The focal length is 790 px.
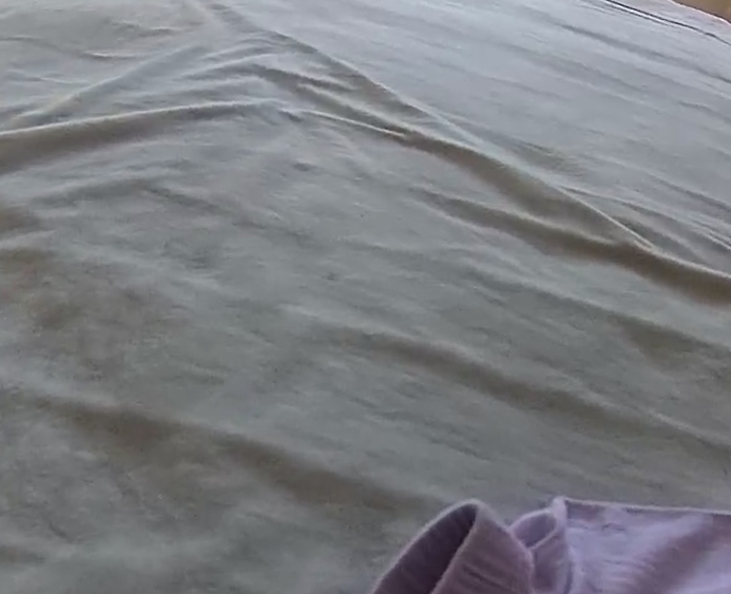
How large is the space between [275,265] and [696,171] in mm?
328

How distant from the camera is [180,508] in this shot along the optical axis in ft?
0.626

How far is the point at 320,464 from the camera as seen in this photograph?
212 mm

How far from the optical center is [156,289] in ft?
0.863

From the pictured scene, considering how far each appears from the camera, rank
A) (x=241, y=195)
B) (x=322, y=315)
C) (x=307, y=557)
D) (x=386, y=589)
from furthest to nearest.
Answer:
1. (x=241, y=195)
2. (x=322, y=315)
3. (x=307, y=557)
4. (x=386, y=589)

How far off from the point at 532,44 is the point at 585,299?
42.1 cm

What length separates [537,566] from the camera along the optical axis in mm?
177

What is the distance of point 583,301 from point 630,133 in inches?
10.03

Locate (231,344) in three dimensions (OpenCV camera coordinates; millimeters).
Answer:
(-43, 15, 249)

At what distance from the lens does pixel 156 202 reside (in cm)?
31.3

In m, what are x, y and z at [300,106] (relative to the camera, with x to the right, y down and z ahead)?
(-0.036, -0.106, 0.427)

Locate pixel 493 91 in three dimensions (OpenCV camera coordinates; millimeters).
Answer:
(85, -142, 521)

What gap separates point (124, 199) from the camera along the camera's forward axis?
0.311m

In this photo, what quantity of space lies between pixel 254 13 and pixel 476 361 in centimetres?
42.2

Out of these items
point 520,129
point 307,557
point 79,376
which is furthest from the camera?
point 520,129

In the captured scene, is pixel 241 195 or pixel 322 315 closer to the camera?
pixel 322 315

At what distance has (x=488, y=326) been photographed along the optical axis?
0.286 metres

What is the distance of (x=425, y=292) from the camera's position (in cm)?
29.6

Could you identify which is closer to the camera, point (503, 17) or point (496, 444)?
point (496, 444)

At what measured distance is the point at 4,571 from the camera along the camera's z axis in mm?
165

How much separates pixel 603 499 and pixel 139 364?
0.480 ft

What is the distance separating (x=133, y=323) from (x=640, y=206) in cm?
28.0

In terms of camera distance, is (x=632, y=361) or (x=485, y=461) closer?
(x=485, y=461)
